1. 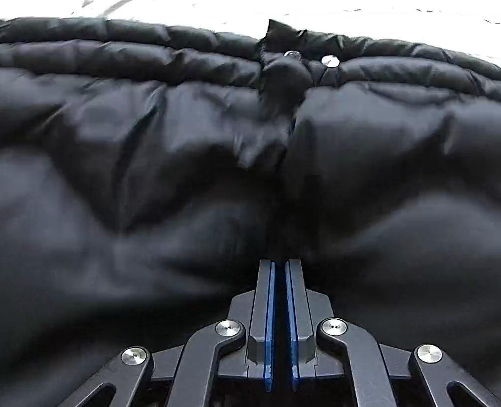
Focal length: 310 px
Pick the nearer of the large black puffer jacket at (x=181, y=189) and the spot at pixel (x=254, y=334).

The spot at pixel (x=254, y=334).

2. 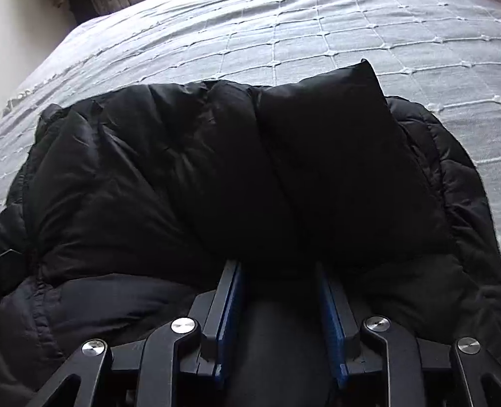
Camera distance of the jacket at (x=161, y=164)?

13.9 centimeters.

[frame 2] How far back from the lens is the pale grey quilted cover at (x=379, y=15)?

37.6 centimeters.

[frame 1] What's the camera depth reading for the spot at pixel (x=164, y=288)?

12.5 centimeters.

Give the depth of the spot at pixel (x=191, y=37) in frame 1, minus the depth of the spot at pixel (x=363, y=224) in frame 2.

4.8 centimeters.

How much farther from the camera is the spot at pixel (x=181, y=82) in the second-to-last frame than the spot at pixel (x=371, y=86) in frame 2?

4.6 centimeters.

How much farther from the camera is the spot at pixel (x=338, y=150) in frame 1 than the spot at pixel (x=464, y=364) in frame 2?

7.2 centimeters.

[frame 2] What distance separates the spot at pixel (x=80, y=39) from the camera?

89.6 centimeters.

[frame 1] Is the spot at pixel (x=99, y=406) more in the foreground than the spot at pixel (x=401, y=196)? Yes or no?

Yes.

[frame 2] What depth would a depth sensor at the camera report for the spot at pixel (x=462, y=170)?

12.6 centimeters.

